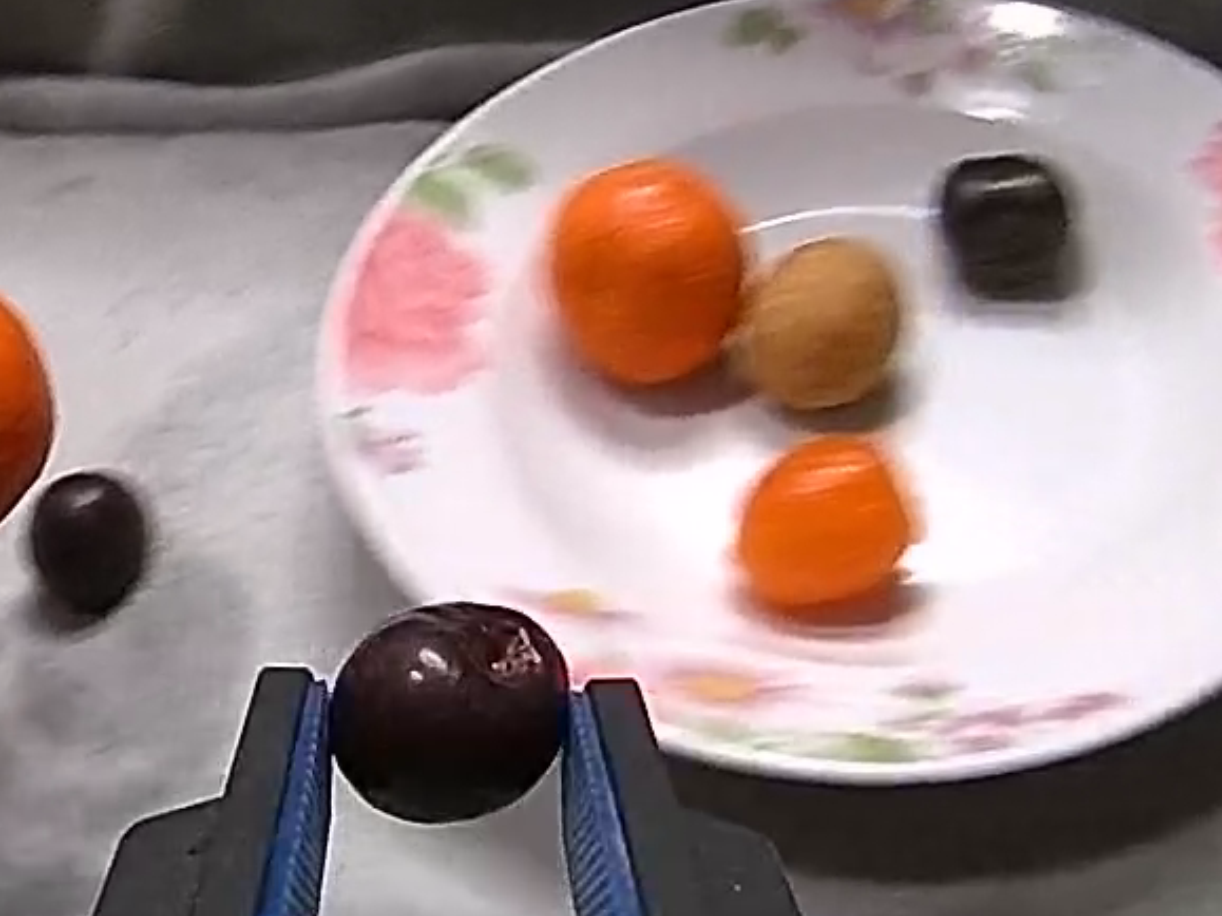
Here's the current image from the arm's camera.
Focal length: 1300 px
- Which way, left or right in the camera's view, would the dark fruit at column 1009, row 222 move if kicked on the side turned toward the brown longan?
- right
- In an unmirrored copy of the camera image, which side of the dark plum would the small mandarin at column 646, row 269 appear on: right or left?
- right
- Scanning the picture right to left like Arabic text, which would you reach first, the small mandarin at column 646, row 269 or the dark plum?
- the small mandarin
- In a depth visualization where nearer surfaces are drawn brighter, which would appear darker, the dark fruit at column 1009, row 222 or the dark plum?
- the dark fruit
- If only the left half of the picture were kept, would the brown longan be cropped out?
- yes
